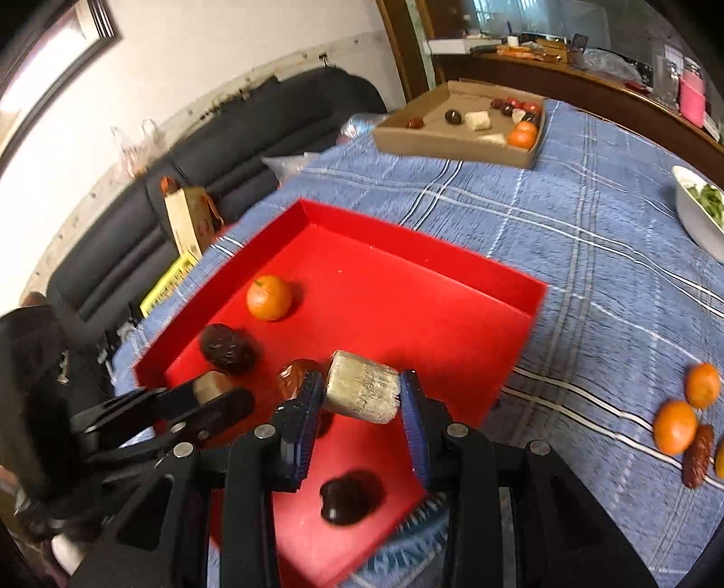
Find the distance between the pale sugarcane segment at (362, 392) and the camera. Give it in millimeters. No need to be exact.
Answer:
107 mm
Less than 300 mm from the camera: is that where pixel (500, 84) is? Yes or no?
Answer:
No
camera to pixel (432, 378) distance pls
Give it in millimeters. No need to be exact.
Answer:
154 mm
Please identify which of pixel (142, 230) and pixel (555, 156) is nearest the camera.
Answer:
Pixel (555, 156)
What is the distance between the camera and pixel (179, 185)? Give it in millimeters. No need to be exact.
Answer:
799 mm
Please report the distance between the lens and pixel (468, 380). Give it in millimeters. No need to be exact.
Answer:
147 mm
